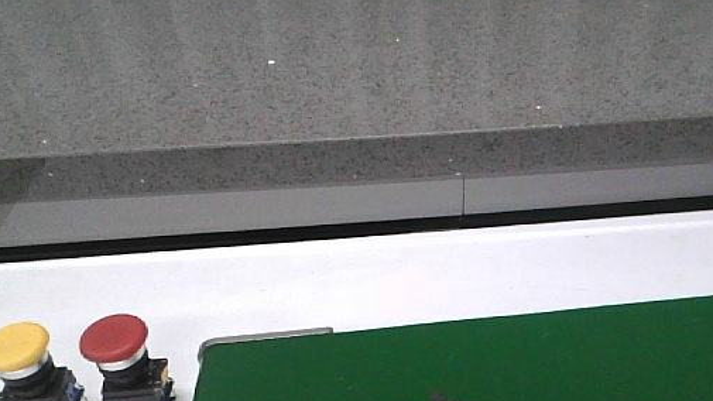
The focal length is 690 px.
- Estimate the camera's range to the red button at (116, 336). Report lengths in centimetres. Return JSON.
- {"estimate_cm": 41.1}
- Tell me if the red button at (116, 336) would slide into a 6 cm opening without touching the sides. Return JSON.
- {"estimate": true}
- Estimate, in the real 3D scene, the distance from the red button at (116, 336) to the yellow button at (16, 348). Report lengths in centimetres. Return JSON.
- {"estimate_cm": 5.6}
